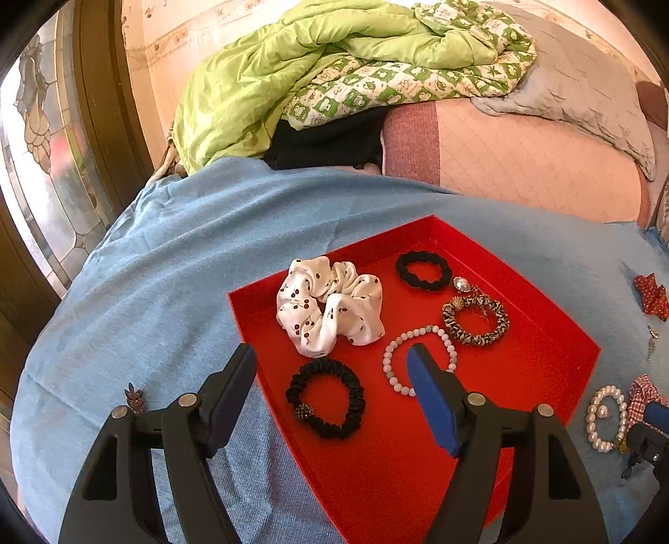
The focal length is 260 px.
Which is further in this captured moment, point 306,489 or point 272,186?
point 272,186

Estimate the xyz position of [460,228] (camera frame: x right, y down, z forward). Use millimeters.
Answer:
(175, -70, 316)

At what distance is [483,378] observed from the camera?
0.532 ft

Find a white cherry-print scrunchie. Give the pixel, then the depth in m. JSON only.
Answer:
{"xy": [330, 307], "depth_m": 0.177}

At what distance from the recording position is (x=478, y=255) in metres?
0.234

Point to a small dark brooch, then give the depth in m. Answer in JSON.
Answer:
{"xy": [135, 397], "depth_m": 0.153}

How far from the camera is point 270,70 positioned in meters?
0.372

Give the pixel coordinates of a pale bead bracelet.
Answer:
(397, 356)

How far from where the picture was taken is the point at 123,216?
0.418 meters

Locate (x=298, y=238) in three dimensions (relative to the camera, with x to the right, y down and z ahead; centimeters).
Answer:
(-4.0, -4.9, 30.1)

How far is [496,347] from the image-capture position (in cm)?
18.0

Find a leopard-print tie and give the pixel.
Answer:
(477, 320)

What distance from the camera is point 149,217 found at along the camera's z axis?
0.396 meters

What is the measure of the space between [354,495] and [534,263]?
32.0 centimetres

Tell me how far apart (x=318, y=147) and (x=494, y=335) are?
0.454m

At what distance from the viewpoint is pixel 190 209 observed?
1.171 feet

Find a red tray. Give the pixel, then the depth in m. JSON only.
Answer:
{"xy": [543, 334], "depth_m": 0.178}

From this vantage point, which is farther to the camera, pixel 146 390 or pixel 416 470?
pixel 146 390

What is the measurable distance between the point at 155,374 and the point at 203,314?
0.253 ft

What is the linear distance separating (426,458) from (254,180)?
0.441m

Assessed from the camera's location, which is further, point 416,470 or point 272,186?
point 272,186

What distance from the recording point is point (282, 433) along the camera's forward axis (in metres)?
0.120
